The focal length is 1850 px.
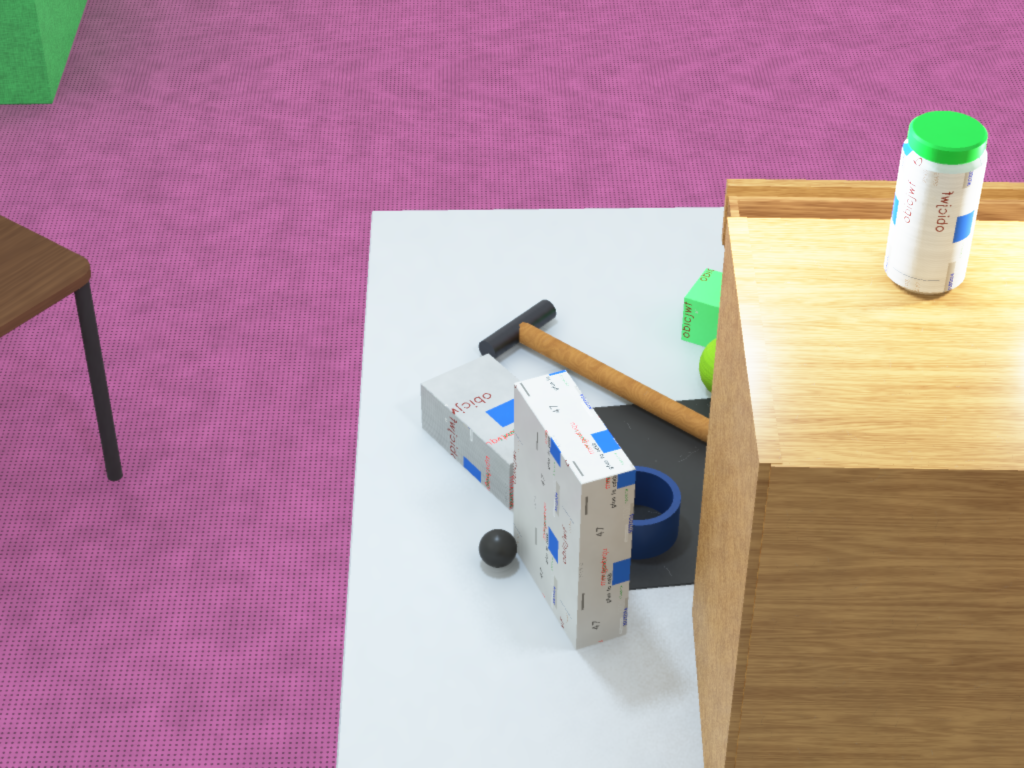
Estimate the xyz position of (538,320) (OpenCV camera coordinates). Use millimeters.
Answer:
(32, -76, 2197)

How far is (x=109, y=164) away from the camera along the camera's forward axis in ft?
13.588

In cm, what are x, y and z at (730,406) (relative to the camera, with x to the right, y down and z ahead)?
(17.9, 1.8, 151.1)

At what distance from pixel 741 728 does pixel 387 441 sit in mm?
692

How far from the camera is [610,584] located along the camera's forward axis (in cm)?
177.4

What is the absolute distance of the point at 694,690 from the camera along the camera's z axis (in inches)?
69.75

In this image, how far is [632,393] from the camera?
2.089 m

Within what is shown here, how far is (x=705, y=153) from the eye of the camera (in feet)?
13.727

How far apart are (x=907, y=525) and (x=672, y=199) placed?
8.994ft

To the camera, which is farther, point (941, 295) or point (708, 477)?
point (708, 477)

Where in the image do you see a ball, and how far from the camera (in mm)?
(497,548), 1876 mm

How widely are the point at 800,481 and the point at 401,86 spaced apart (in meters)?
3.233

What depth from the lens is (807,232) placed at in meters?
1.540

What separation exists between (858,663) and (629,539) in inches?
14.05

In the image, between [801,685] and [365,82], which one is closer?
[801,685]

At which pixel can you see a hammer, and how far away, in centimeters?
(589, 367), 212.2 centimeters

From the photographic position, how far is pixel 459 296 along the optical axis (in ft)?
7.455

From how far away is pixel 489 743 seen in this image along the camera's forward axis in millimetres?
1720

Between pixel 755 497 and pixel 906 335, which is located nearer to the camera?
pixel 755 497
